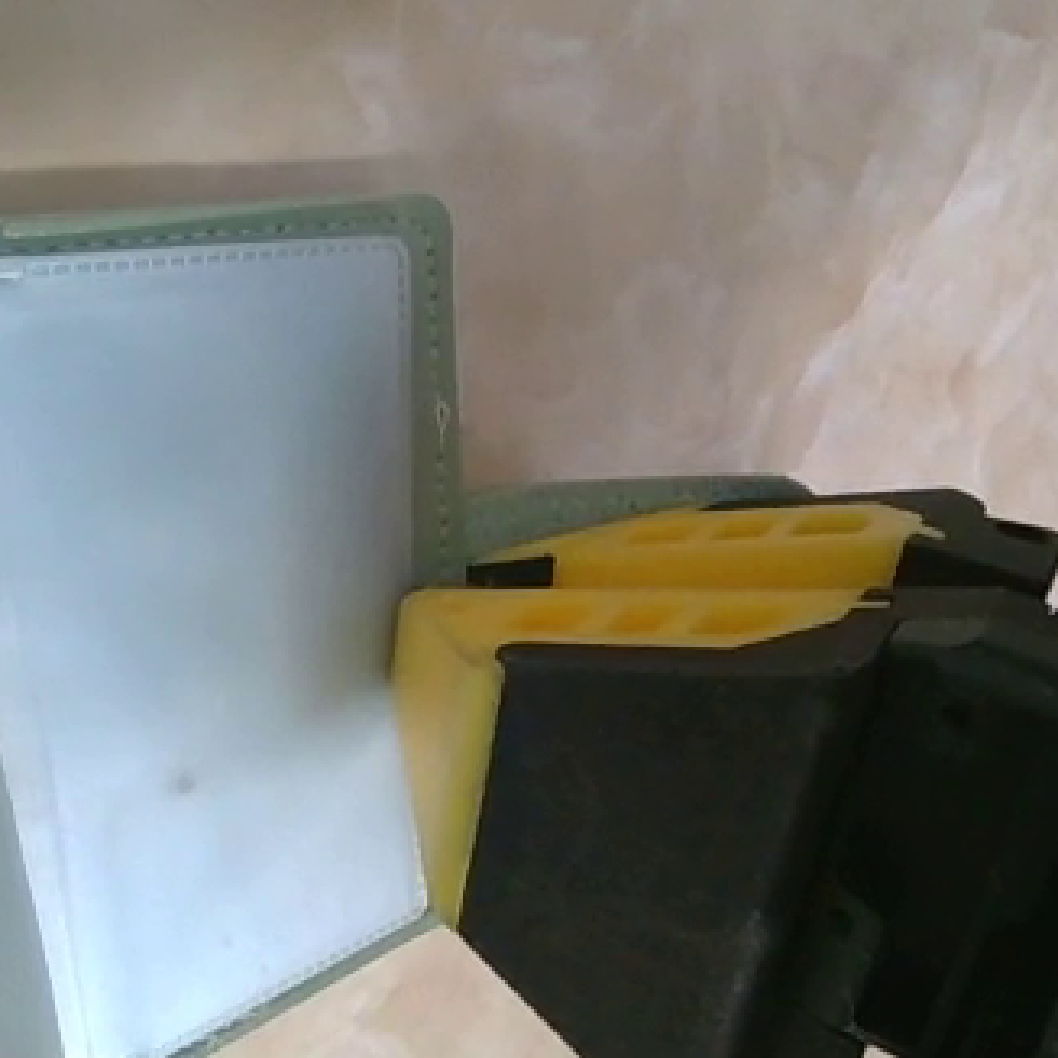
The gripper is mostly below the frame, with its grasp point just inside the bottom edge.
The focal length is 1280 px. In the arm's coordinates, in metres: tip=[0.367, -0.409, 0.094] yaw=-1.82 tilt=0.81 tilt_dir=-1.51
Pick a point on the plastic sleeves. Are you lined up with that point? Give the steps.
Plastic sleeves: pixel (179, 668)
Spot straight below the gripper: (58, 781)
Error right in the image ≈ 0.015 m
Error up in the image ≈ 0.010 m
Image right, in the arm's axes = (cos(yaw), sin(yaw)) = (cos(-1.82), sin(-1.82)) = (-0.247, -0.969)
Image up, in the arm's axes = (-sin(yaw), cos(yaw)) = (0.969, -0.247)
Move = error right × image right + error up × image up = 0.015 × (-0.247, -0.969) + 0.010 × (0.969, -0.247) = (0.006, -0.017) m
New position = tip + move = (0.367, -0.409) + (0.006, -0.017) = (0.373, -0.426) m
Distance to move = √(0.006² + (-0.017)²) = 0.018 m
Lined up (within 0.02 m)? 0.018 < 0.02, so yes
